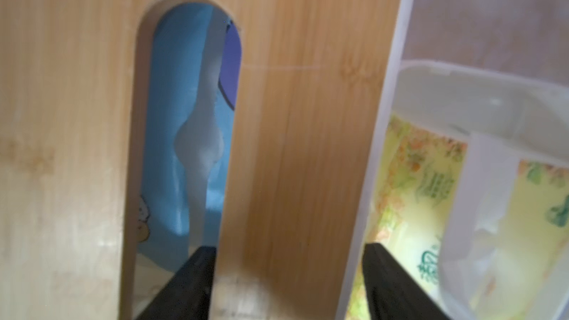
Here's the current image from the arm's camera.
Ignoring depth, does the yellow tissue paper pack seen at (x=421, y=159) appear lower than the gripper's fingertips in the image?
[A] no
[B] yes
A
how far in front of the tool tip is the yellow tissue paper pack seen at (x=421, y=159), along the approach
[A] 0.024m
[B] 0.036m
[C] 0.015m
B
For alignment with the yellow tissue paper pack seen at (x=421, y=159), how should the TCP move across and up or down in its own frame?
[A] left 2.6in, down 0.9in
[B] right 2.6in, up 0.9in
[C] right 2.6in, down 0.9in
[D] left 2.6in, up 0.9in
B
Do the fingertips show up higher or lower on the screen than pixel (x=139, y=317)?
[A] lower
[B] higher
B
